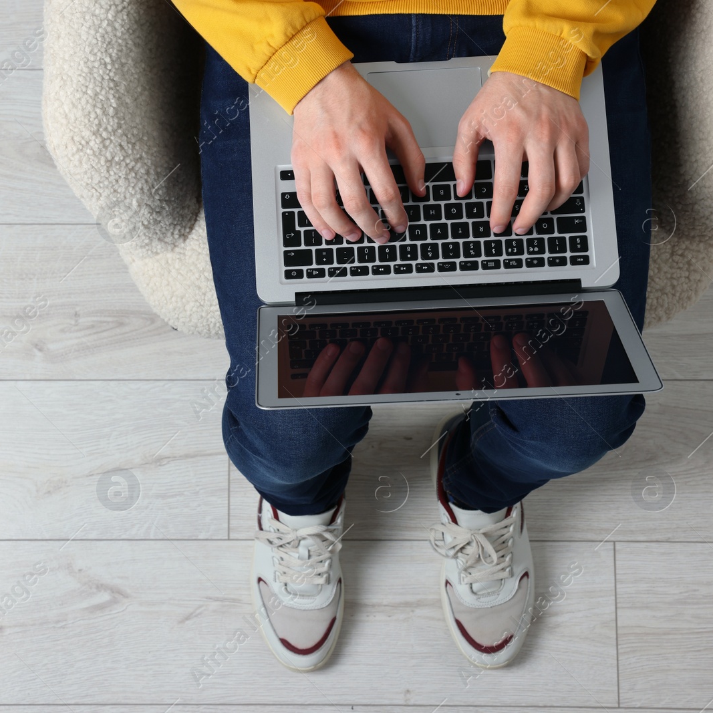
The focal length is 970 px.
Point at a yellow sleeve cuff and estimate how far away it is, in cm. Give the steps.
Pixel: (302, 63)
Edge pixels: (268, 94), (333, 33)
Span in pixels = sqrt((333 - 268)^2 + (94 - 33)^2) = 89 px
True span ≈ 7.7 cm
Depth = focal length * true span / span in pixels = 970 * 7.7 / 89 = 83.9 cm
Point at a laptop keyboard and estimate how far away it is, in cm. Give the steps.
Pixel: (439, 234)
Edge pixels: (282, 240), (587, 226)
Span in pixels = sqrt((587 - 282)^2 + (240 - 226)^2) = 305 px
True span ≈ 27.0 cm
Depth = focal length * true span / span in pixels = 970 * 27.0 / 305 = 85.9 cm
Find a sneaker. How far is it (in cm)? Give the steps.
Pixel: (482, 570)
Edge pixels: (450, 418), (503, 664)
Span in pixels = sqrt((503 - 450)^2 + (664 - 418)^2) = 252 px
True span ≈ 30.1 cm
Depth = focal length * true span / span in pixels = 970 * 30.1 / 252 = 115.9 cm
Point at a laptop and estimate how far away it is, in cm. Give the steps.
Pixel: (441, 272)
Edge pixels: (255, 249), (621, 297)
Span in pixels = sqrt((621 - 255)^2 + (297 - 249)^2) = 369 px
True span ≈ 32.6 cm
Depth = focal length * true span / span in pixels = 970 * 32.6 / 369 = 85.7 cm
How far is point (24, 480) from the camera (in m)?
1.218
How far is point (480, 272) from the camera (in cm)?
85.5
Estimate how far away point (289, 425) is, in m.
0.900
